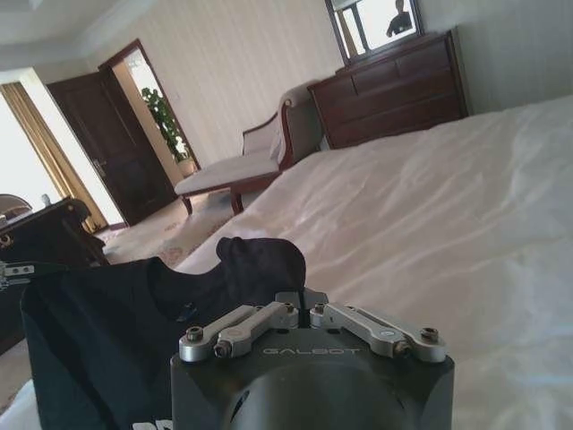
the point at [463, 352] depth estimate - 1.4 feet.
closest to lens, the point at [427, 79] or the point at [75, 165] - The point at [427, 79].
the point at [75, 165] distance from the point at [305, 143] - 10.9 feet.
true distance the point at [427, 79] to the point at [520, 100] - 2.7 feet.
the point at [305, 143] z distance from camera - 10.7 feet.
